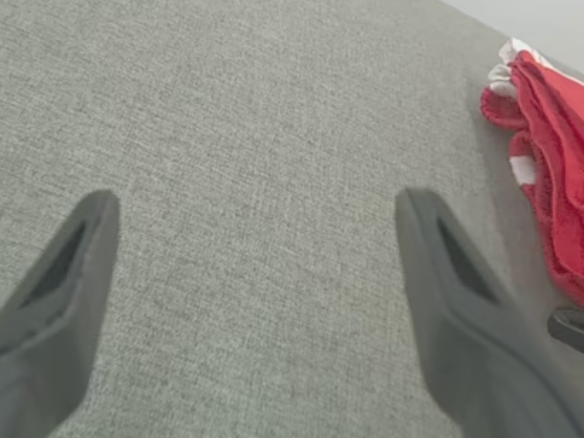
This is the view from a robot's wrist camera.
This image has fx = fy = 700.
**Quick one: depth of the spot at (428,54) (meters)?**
Around 0.397 m

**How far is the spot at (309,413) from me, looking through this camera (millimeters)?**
Around 217 mm

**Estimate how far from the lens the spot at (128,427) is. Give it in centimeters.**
Around 19.0 cm

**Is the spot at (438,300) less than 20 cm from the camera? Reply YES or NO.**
YES

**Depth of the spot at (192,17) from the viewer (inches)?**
Around 12.1 in

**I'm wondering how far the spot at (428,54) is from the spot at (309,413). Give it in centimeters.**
Around 24.8 cm

